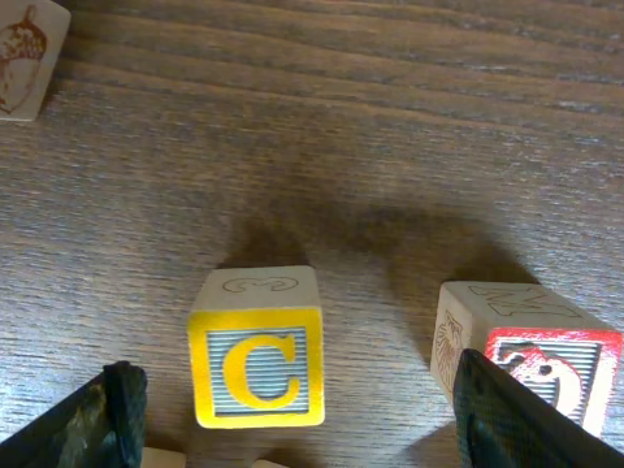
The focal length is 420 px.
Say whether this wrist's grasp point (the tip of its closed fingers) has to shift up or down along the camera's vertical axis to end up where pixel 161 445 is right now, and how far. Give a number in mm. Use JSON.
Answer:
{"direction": "down", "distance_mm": 34}

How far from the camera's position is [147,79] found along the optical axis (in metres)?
0.106

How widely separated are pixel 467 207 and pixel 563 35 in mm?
49

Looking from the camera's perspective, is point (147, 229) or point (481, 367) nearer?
point (481, 367)

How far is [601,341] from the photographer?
0.314 ft

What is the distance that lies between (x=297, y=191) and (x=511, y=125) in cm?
5.9

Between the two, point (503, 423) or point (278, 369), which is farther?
point (278, 369)

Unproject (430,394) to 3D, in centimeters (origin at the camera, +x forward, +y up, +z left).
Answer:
(13.2, -5.0, -3.6)

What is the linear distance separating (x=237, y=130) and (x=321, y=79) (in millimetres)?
25

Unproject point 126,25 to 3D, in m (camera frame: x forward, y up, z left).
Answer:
(0.103, 0.053, 0.047)

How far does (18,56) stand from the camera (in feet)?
0.290

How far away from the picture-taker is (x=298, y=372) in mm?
93

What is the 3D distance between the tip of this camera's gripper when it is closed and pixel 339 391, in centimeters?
4.1

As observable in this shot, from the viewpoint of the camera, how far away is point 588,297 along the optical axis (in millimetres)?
127

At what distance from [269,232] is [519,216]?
0.070 metres

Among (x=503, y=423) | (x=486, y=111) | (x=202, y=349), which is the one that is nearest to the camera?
(x=503, y=423)

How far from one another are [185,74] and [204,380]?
7.5cm

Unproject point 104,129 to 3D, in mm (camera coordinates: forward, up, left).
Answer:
(108, 28, 55)

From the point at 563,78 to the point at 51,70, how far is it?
0.433 ft

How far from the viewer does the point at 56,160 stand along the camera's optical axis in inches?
4.31

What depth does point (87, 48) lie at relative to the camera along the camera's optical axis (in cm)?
10.4

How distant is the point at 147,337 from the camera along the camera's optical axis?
0.123 metres

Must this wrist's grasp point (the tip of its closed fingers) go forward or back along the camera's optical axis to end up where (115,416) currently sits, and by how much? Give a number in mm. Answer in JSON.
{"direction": "back", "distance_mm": 20}

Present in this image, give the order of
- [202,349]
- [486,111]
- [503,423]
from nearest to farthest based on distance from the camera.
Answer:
[503,423] → [202,349] → [486,111]

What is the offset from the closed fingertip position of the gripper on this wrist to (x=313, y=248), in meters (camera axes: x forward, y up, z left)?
(0.024, 0.030, -0.007)

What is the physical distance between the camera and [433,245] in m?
0.121
